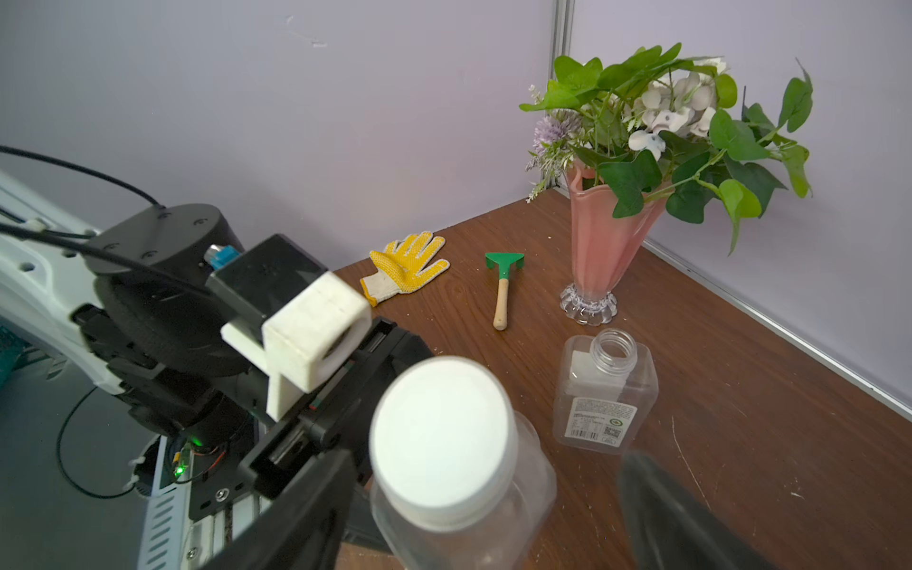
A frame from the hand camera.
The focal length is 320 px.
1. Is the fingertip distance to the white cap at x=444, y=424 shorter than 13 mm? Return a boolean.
false
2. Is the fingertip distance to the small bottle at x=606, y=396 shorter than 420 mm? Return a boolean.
true
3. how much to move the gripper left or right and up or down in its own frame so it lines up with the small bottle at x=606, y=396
right 128 mm / down 140 mm
